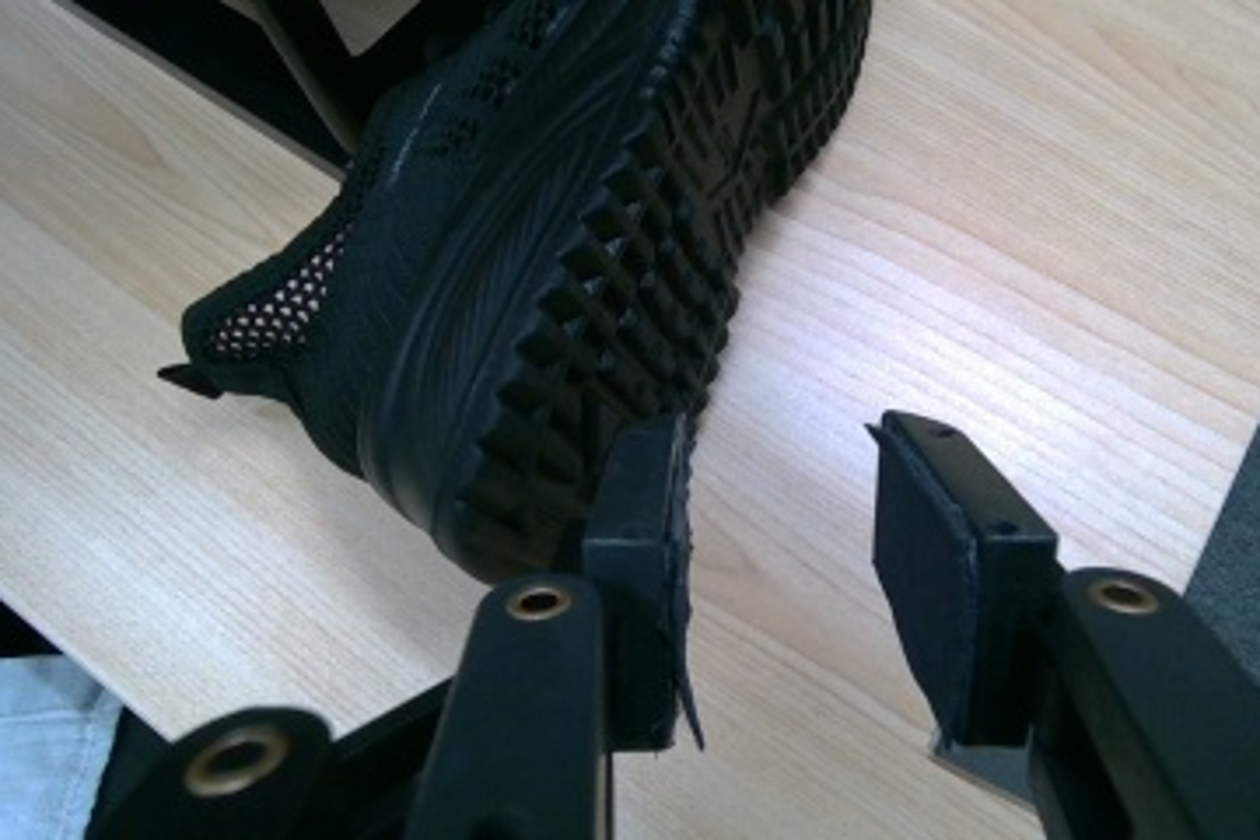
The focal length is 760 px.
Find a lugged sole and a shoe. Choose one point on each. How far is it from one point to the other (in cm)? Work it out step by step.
Lugged sole: at (593, 358), depth ≈ 15.6 cm
Shoe: at (488, 316), depth ≈ 14.1 cm
Offset in the image plane ≈ 1.8 cm
Depth offset = 15.6 - 14.1 = 1.5 cm
Distance = √(offset in the image plane² + depth offset²) = √(1.8² + 1.5²) = 2.3 cm
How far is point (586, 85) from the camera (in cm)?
16.0
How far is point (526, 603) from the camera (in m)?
0.071
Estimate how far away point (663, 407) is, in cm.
19.3
